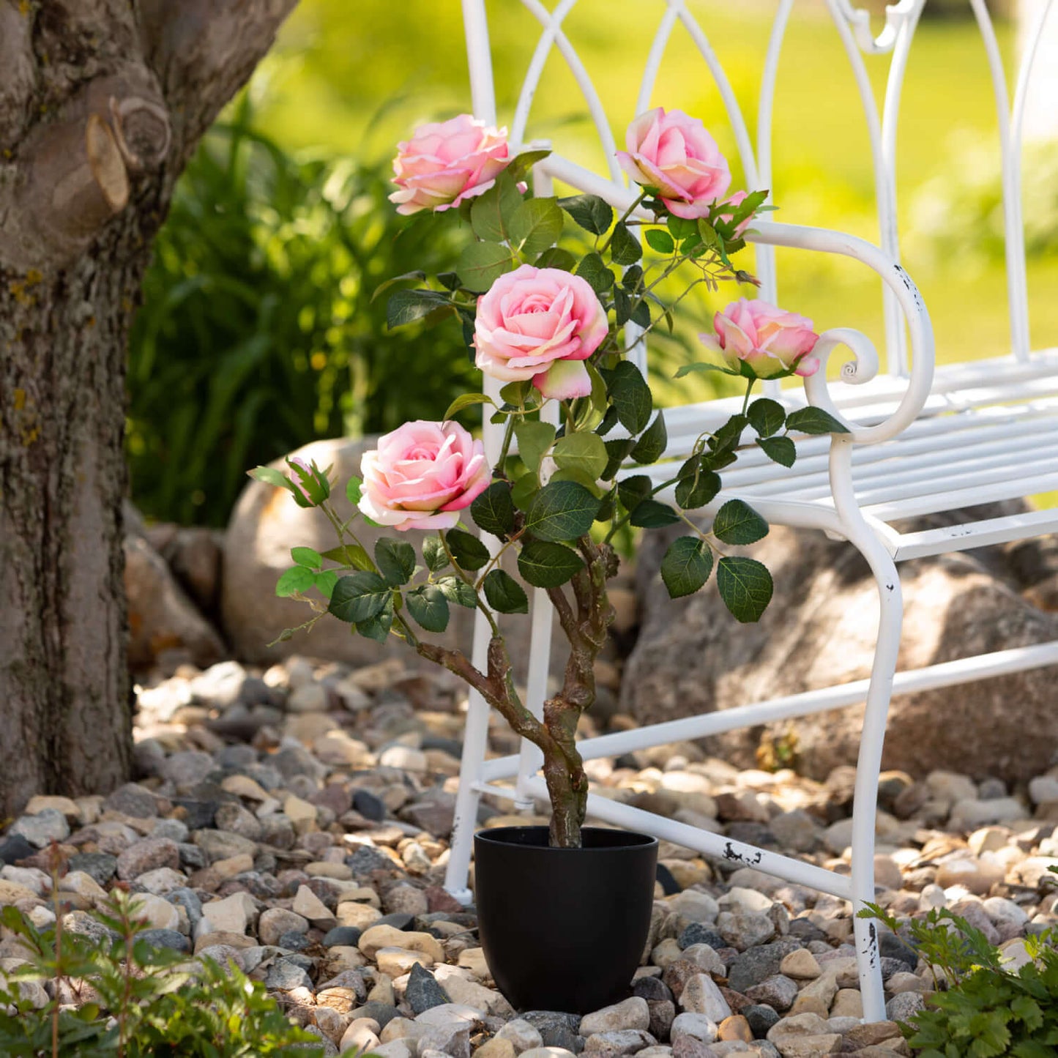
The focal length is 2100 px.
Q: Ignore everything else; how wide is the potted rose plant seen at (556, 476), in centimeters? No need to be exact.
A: 46 centimeters.
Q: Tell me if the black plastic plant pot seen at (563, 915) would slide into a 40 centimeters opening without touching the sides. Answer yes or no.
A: Yes.
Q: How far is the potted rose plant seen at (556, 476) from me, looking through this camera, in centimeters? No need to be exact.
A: 178 centimeters.
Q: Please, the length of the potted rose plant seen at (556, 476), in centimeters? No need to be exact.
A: 76 centimeters.
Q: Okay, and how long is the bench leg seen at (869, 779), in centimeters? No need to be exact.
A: 41 centimeters.
